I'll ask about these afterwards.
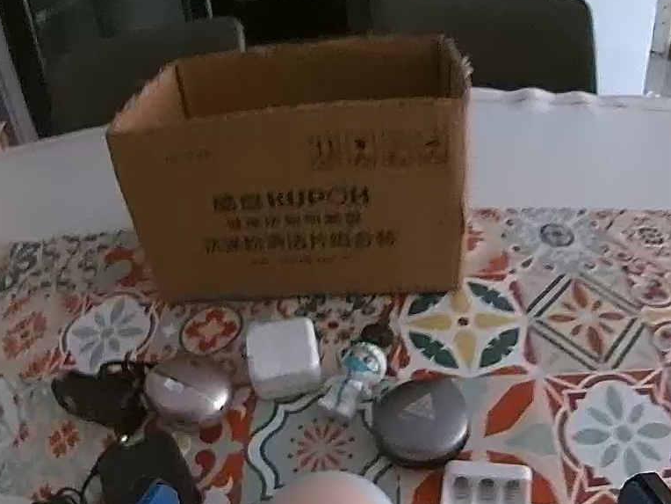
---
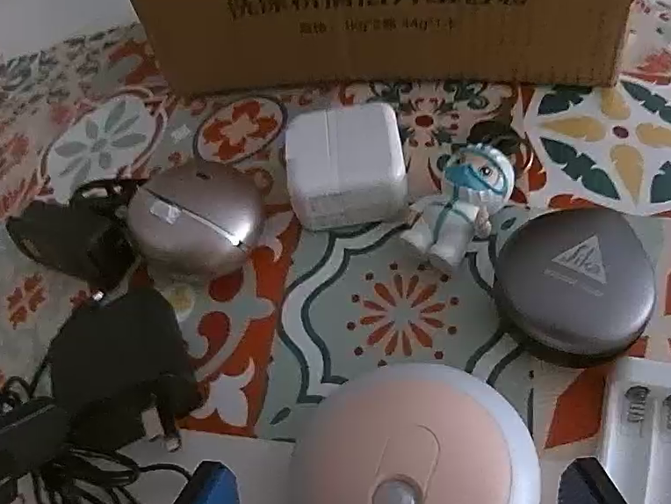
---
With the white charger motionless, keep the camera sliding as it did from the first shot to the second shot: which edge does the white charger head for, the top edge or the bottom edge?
the top edge
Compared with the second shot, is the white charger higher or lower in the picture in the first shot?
lower
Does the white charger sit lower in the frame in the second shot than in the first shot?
no
